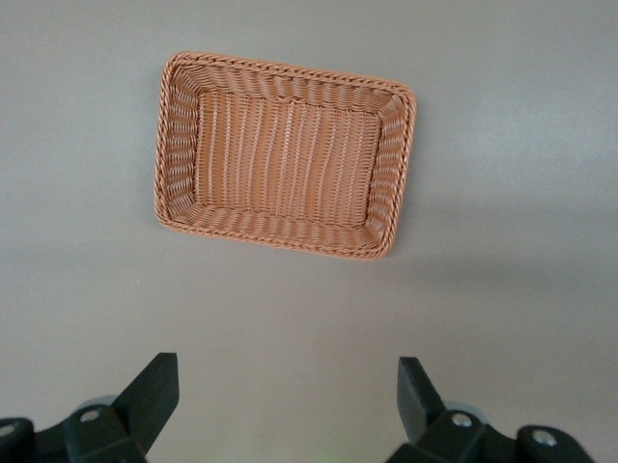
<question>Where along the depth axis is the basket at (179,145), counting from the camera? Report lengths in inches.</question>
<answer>21.3 in</answer>
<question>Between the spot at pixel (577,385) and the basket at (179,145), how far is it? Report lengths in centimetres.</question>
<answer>74.7 cm</answer>
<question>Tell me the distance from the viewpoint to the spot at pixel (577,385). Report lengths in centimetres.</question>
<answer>62.0 cm</answer>
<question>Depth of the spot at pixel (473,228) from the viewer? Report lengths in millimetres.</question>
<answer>580 mm</answer>
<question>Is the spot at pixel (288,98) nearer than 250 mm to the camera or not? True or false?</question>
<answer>False</answer>
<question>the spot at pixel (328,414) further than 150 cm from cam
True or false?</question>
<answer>False</answer>
